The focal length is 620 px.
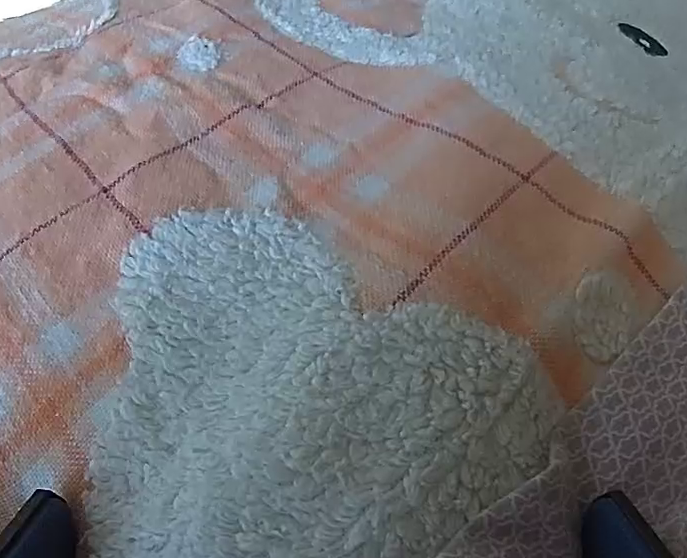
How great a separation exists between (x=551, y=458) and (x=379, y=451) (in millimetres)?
32

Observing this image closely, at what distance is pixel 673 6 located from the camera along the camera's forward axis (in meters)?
0.317

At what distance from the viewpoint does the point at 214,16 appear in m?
0.218

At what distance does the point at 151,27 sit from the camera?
0.209m

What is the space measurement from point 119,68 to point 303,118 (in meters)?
0.068

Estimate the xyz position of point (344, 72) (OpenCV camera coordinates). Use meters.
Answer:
(0.001, -0.067, 0.193)

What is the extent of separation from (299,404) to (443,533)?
0.034 meters

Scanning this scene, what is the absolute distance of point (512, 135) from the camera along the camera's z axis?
0.174 meters

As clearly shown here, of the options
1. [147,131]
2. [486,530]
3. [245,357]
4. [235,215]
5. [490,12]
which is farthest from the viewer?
[490,12]

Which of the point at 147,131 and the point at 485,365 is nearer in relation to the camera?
the point at 485,365

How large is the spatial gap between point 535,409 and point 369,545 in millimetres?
42

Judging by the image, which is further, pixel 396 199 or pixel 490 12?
pixel 490 12

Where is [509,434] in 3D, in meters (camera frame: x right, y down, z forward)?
(0.030, 0.028, 0.106)

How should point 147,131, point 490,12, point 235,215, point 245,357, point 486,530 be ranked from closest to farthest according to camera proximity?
point 486,530 → point 245,357 → point 235,215 → point 147,131 → point 490,12

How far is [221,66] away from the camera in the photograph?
0.626ft

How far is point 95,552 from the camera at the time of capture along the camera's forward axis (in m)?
0.087

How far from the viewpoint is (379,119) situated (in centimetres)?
17.4

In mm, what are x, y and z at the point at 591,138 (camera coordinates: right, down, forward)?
(76, -44, 177)

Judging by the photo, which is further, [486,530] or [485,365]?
[485,365]

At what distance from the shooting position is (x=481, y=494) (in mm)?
98

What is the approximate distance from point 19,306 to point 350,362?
0.233 feet

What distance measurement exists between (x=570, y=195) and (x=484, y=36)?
0.097 metres

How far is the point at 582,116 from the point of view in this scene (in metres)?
0.186
